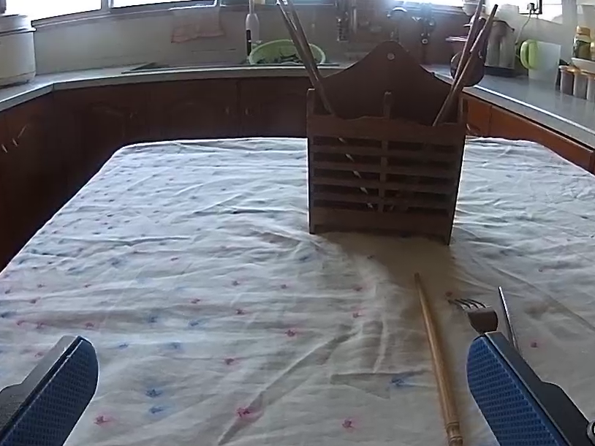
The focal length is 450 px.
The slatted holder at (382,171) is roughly 14cm across.
